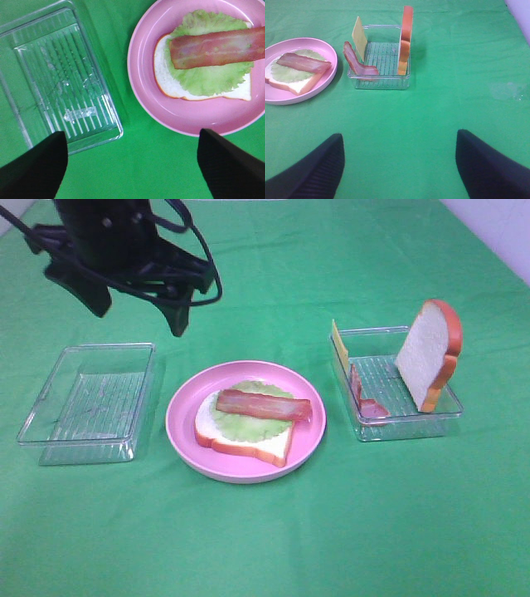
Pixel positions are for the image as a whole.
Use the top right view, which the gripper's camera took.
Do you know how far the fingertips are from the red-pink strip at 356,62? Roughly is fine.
38cm
